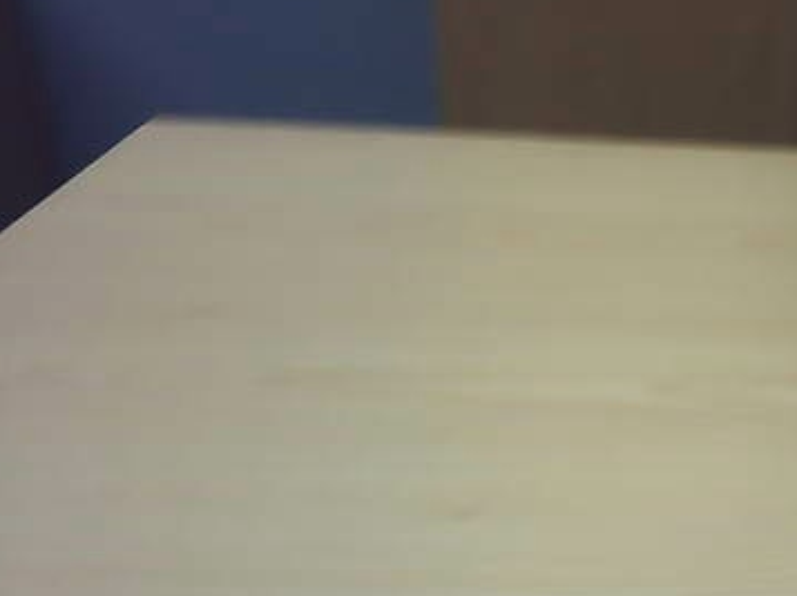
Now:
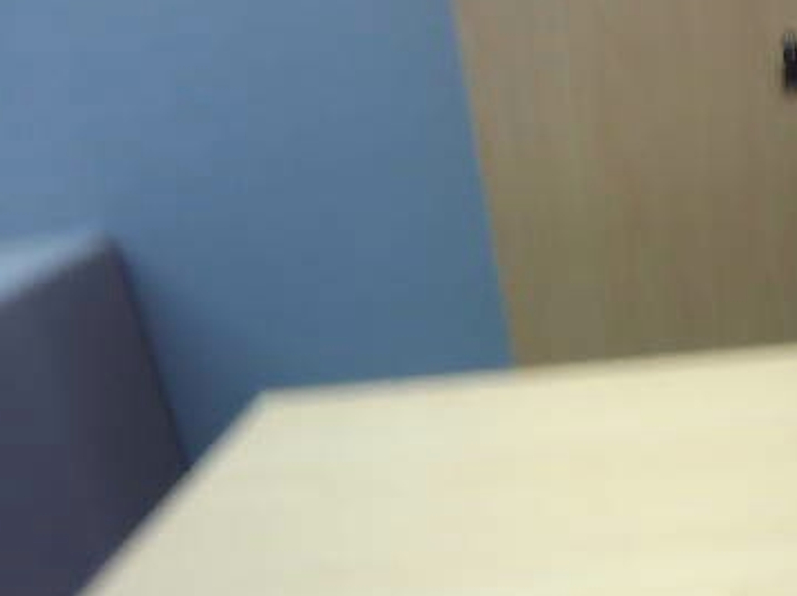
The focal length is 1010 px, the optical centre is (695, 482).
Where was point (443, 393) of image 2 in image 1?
[356, 140]
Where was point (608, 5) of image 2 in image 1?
out of view
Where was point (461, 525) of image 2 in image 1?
[361, 278]
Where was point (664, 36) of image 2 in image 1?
out of view
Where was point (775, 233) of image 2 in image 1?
[747, 30]
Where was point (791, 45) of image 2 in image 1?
out of view
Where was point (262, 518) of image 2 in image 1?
[131, 243]
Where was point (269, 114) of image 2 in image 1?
out of view
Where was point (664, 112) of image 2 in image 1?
out of view
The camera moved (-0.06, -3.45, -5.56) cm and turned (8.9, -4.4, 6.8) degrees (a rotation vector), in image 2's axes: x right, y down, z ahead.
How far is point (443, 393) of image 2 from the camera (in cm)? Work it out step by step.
Match in image 1: (356, 140)
Lens distortion: small
Without the rotation = (356, 140) rotated by (-8.9, 4.4, -6.8) degrees = (424, 348)
Parallax in y = 348 - 393 = -45 px
Pixels from centre = 348 - 482 = -134 px
Depth = (focal length * move down - pixels from centre * move ahead) / parallax = (1010 * (-3.45) - (-134) * (-5.56)) / (-45) = (-3484.5 - 745.04) / (-45) = -4229.54 / (-45) = 94.0 cm
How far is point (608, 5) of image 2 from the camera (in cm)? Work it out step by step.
Match in image 1: out of view, so can't triangulate
Depth ≈ 139.7 cm
